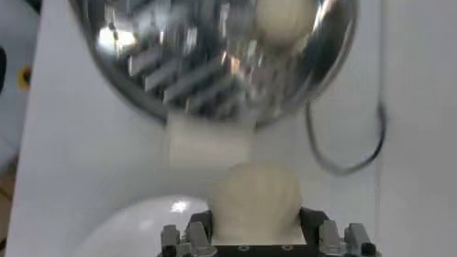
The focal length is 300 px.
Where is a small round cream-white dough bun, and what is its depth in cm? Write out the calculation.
Pixel: (288, 1)
Edges: (256, 13), (316, 13)
Size in the image = 316 - 256 = 60 px
Real size ~ 7.0 cm
Depth = focal length * real size / size in the image = 300 * 7.0 / 60 = 35.0 cm
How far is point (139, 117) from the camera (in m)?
0.477
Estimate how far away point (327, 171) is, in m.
0.541
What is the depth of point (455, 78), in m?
0.625
